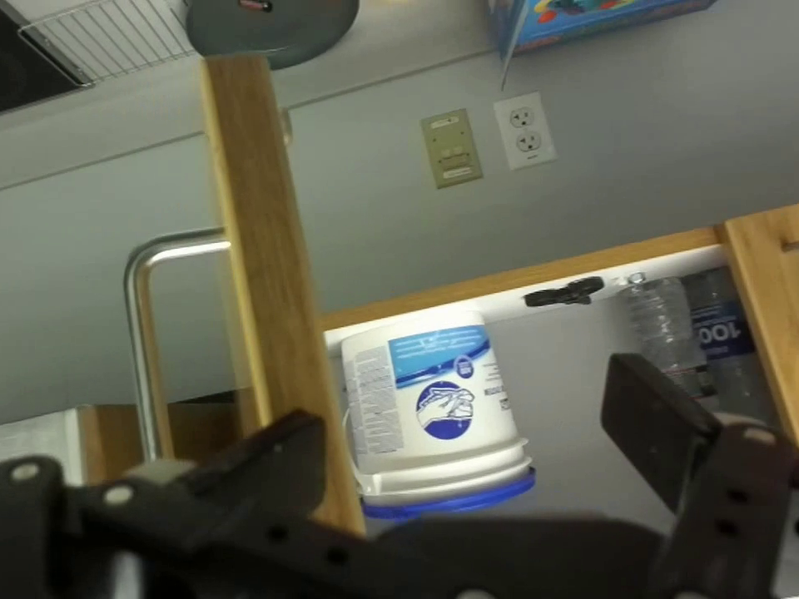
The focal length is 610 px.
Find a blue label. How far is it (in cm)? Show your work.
Pixel: (719, 321)
Endpoints: (717, 305), (728, 357)
Size in the image = √((728 − 717)² + (357 − 305)²) = 53 px
Actual size ≈ 5.9 cm
Distance from the camera = focal length × actual size ÷ size in the image = 610 × 5.9 ÷ 53 = 67.9 cm
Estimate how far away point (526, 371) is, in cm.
82.2
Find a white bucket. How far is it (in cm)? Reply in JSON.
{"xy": [442, 458], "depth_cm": 59.1}
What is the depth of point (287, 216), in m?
0.159
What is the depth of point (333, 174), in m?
0.984
